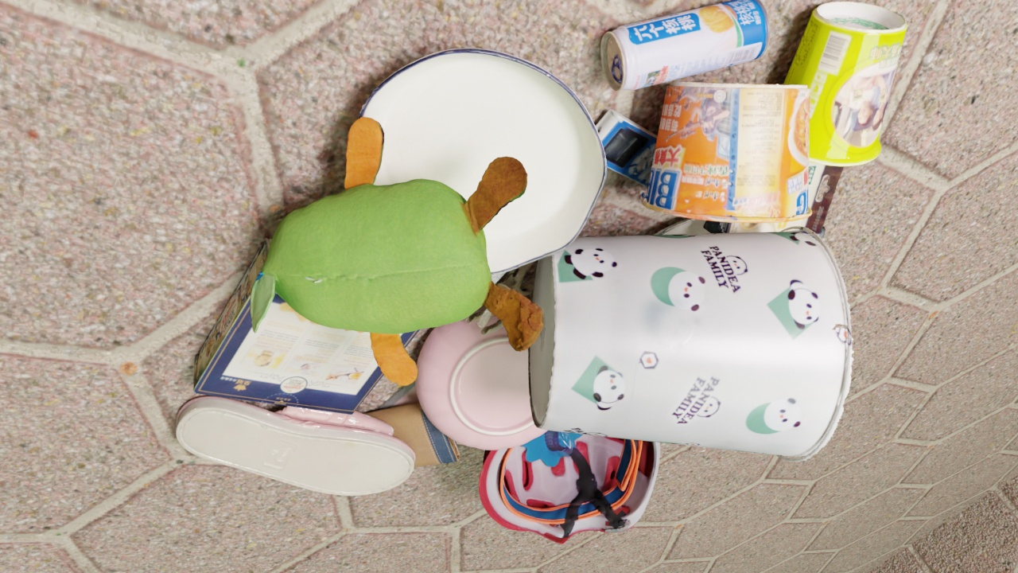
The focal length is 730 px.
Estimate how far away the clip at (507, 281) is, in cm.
78.3
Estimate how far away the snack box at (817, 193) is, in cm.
77.4
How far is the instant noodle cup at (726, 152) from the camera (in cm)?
65.6
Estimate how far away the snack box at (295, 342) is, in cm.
73.9
